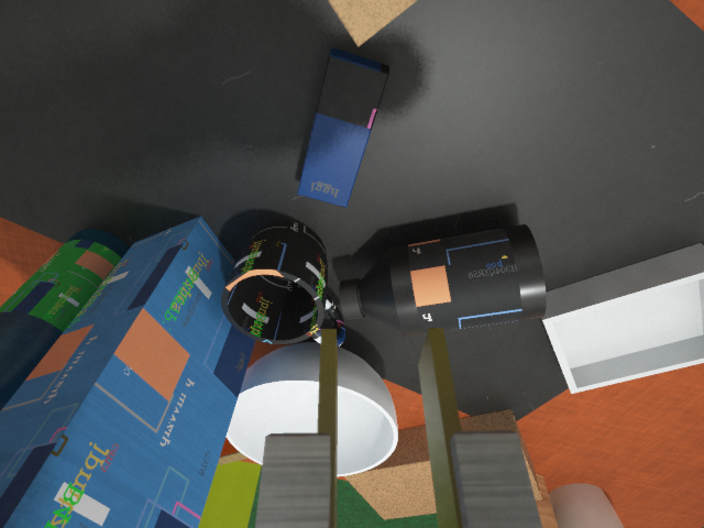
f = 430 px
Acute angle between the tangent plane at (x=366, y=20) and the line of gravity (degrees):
90
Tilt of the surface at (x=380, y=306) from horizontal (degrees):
42
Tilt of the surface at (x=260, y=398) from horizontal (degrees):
55
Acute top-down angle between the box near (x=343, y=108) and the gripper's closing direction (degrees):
74
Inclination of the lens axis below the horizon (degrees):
52
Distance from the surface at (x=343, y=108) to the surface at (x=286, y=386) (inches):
11.6
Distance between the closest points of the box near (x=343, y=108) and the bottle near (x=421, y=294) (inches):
1.7
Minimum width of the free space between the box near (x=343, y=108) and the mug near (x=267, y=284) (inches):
1.2
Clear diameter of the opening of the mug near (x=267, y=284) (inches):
2.4
